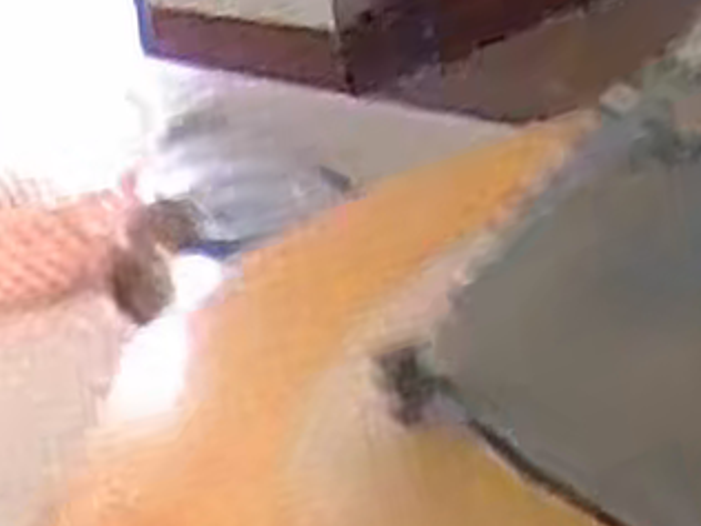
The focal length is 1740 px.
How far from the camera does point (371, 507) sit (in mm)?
926

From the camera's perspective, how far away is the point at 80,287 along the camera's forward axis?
148.4 centimetres

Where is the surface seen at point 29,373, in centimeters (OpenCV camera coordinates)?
(-27.0, 9.4, 149.1)

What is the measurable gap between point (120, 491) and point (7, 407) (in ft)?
1.56

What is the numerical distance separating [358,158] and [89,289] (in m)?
0.41

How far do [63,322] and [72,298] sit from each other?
22 millimetres

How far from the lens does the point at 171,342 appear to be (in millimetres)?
1346

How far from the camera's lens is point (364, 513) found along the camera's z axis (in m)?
0.92

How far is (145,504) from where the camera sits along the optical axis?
101.1cm

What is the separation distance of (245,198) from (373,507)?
606 millimetres

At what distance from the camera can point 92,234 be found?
4.879 ft

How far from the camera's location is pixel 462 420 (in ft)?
3.26

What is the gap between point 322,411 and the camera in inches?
41.78

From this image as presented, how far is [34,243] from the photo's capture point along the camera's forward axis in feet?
4.89

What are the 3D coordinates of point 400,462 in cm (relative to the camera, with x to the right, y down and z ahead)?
(2.7, 11.0, 95.6)

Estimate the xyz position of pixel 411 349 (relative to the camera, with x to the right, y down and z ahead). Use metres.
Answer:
(0.036, 0.051, 1.036)
